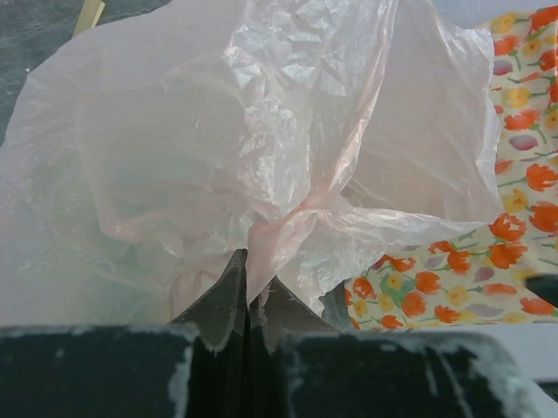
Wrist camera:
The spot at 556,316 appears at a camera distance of 18.2 inches.
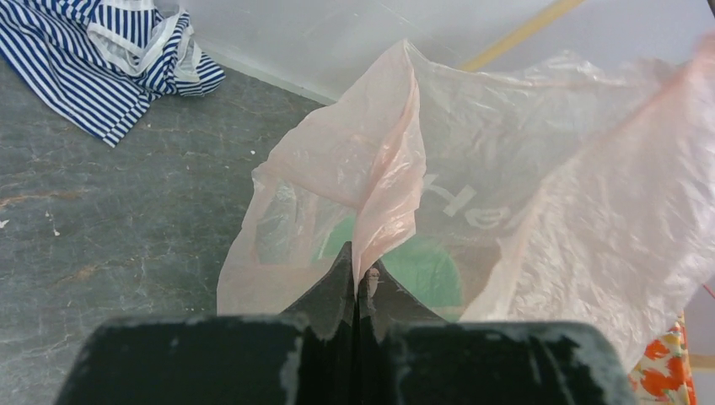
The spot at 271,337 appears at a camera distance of 1.3 inches.
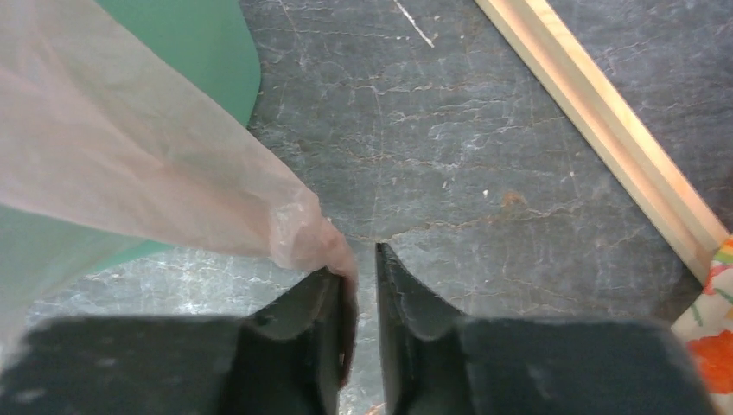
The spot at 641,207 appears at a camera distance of 11.5 inches.
